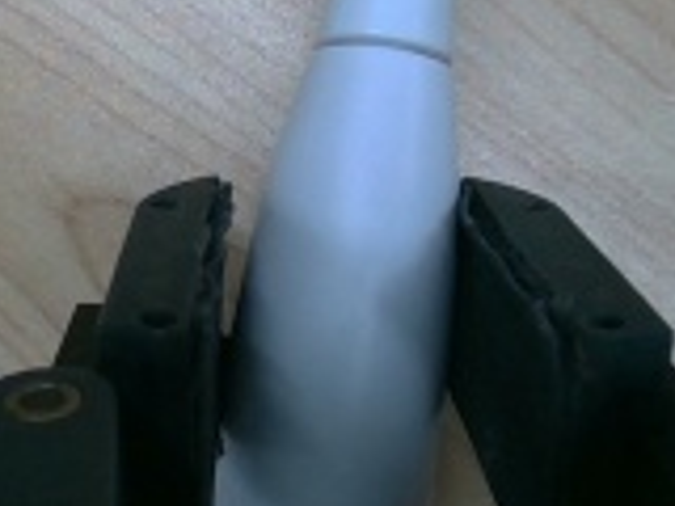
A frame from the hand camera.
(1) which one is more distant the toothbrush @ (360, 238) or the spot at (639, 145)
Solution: The spot at (639, 145) is more distant.
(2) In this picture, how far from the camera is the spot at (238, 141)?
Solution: 0.117 meters from the camera.
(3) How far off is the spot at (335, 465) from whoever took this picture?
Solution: Estimated at 0.085 meters.
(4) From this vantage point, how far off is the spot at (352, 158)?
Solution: Somewhere near 0.087 meters.
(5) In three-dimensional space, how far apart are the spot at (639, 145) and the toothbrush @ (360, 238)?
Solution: Estimated: 0.048 meters.
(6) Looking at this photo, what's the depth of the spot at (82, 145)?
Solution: 0.116 meters or so.
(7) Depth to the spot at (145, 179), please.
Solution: About 0.116 meters from the camera.
